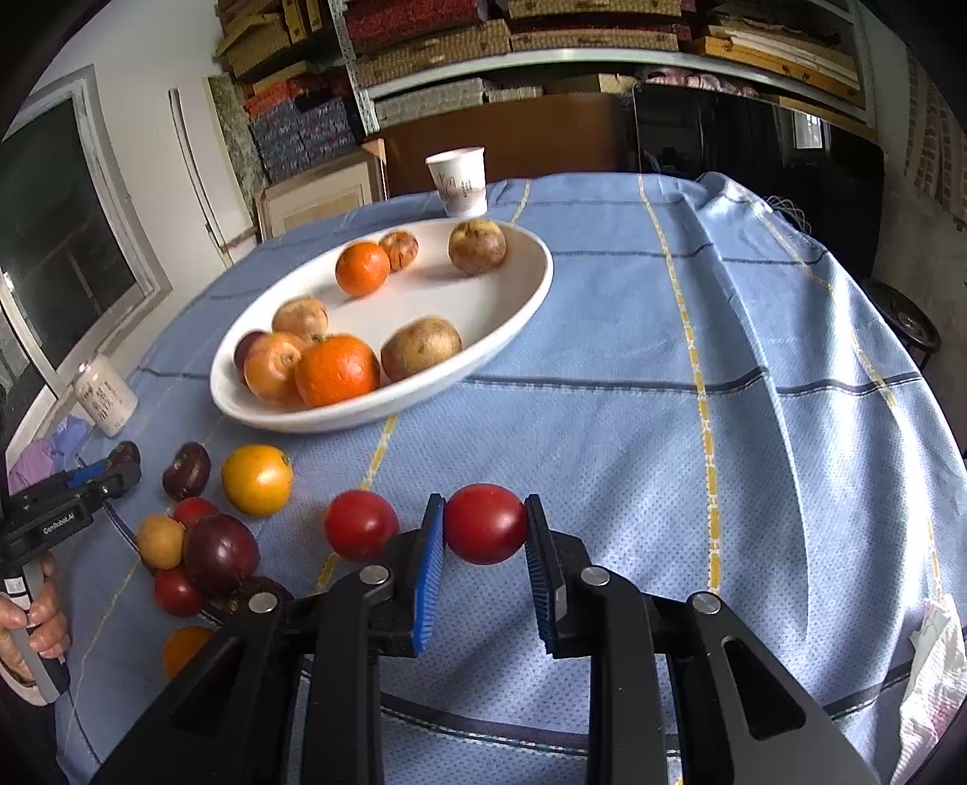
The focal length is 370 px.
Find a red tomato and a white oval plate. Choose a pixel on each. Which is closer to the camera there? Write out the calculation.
Red tomato: pixel (485, 522), depth ≈ 10.9 cm
White oval plate: pixel (488, 309), depth ≈ 24.6 cm
Comparison: 10.9 < 24.6
Closer to the camera: red tomato
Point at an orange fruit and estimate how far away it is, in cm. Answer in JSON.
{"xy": [337, 369], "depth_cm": 16.9}
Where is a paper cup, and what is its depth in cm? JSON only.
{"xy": [458, 170], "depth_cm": 37.3}
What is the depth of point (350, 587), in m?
0.07
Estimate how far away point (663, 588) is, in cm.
11.4
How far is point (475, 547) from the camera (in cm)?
10.9
